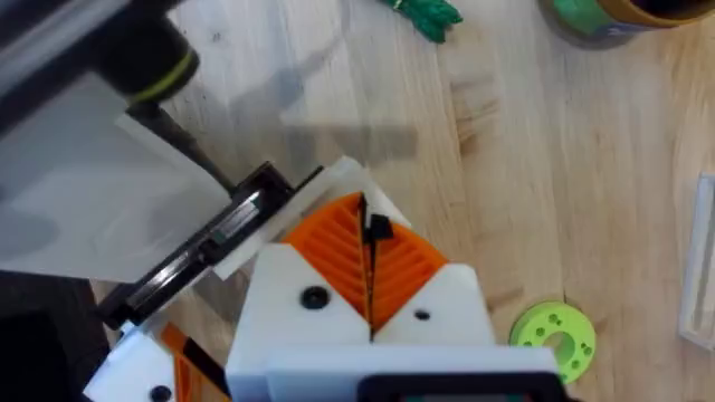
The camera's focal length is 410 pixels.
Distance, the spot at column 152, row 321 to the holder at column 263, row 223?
Approximately 82 mm
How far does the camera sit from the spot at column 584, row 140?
Approximately 412 mm
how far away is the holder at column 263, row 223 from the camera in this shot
Approximately 191 mm
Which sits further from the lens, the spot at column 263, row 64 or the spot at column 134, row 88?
The spot at column 263, row 64
